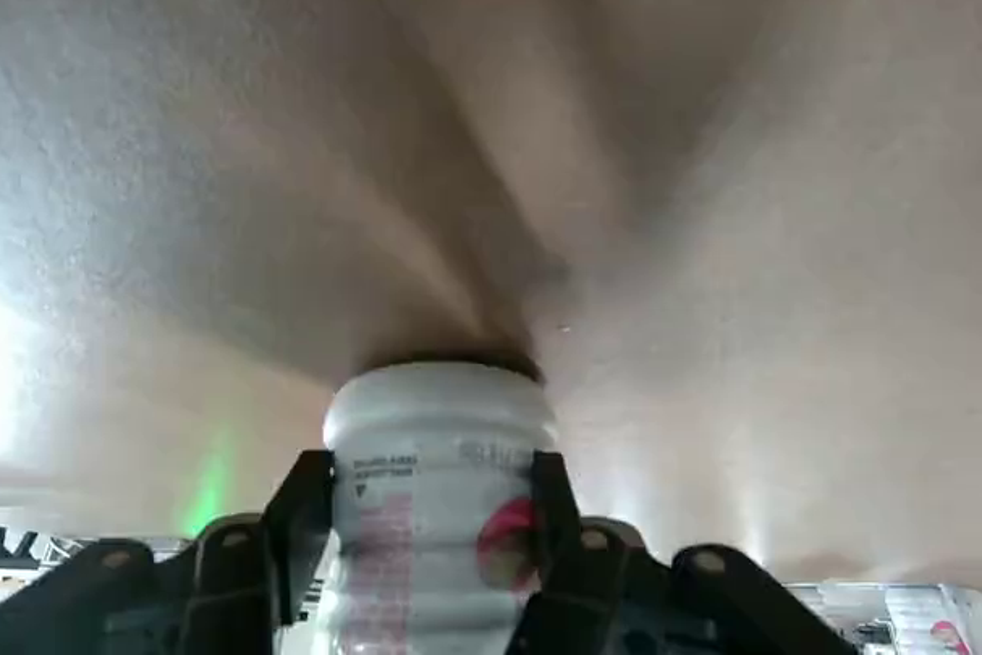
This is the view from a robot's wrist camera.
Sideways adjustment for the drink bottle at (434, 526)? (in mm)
Right: 2 millimetres.
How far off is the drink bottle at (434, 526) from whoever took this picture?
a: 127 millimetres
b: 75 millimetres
a
